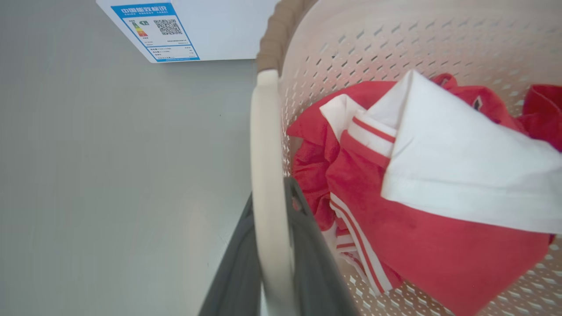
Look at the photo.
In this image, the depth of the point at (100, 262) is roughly 225 mm.
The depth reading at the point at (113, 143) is 232 mm.
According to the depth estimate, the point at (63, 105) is 235 mm from the camera.
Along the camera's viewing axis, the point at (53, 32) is 240 mm out.
